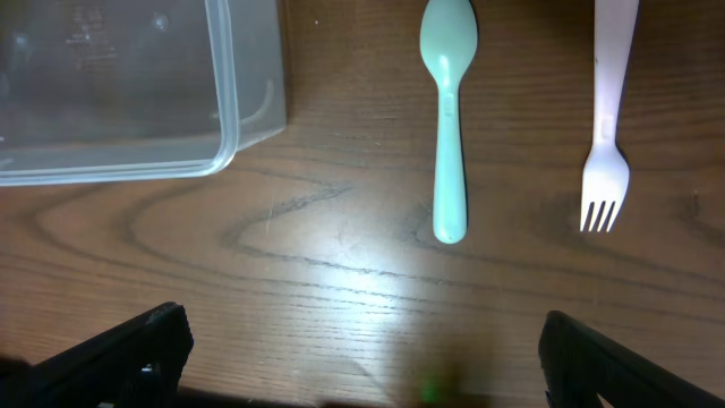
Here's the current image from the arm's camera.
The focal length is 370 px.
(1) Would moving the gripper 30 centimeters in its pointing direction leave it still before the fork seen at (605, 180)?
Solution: no
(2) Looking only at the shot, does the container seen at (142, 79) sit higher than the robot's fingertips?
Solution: Yes.
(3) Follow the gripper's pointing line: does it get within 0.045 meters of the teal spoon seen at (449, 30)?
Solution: no
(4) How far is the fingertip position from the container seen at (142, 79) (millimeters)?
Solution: Approximately 263 millimeters.
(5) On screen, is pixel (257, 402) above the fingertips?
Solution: No.
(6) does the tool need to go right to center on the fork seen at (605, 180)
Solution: yes
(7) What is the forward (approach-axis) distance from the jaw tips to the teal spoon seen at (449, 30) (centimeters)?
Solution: Something like 16.4 centimeters.
